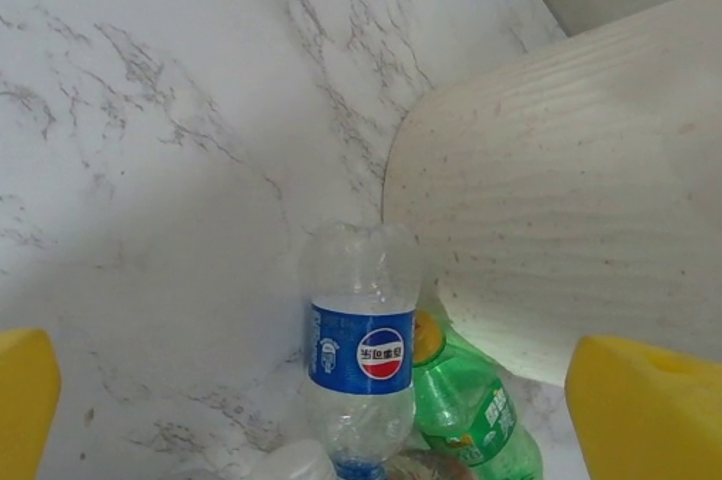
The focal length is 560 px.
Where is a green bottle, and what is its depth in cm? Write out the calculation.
Location: (465, 406)
Edge pixels: (426, 437), (507, 393)
Apparent size = sqrt((507 - 426)^2 + (437 - 393)^2) = 92 px
Physical size ≈ 5.8 cm
Depth = focal length * physical size / apparent size = 560 * 5.8 / 92 = 35.3 cm
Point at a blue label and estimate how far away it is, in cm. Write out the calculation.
Location: (360, 354)
Edge pixels: (308, 347), (412, 356)
Apparent size = sqrt((412 - 308)^2 + (356 - 347)^2) = 104 px
Physical size ≈ 5.5 cm
Depth = focal length * physical size / apparent size = 560 * 5.5 / 104 = 29.6 cm
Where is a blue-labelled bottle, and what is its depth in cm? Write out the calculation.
Location: (360, 274)
Edge pixels: (307, 367), (411, 370)
Apparent size = sqrt((411 - 307)^2 + (370 - 367)^2) = 104 px
Physical size ≈ 5.5 cm
Depth = focal length * physical size / apparent size = 560 * 5.5 / 104 = 29.6 cm
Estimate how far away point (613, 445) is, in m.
0.08
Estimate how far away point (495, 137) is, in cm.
31.6
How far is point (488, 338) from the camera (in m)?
0.34
